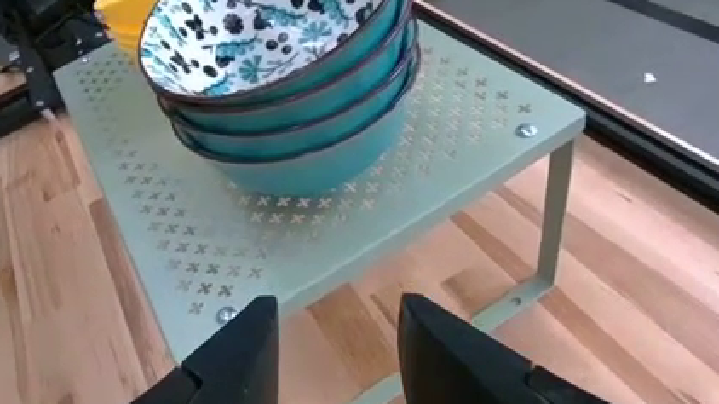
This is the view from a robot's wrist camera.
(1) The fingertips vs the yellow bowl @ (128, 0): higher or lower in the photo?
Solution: lower
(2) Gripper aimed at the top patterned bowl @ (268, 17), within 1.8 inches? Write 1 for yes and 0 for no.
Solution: 0
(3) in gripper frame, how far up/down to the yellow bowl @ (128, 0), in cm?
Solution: up by 6.5
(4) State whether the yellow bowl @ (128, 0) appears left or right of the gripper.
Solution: left
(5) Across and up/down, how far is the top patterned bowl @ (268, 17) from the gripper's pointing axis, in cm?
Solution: left by 2.2 and up by 5.5
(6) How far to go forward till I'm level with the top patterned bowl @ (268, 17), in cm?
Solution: 20.4
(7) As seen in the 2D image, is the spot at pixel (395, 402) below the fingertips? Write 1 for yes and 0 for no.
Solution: 1
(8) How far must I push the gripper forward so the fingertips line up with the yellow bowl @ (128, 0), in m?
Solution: 0.291
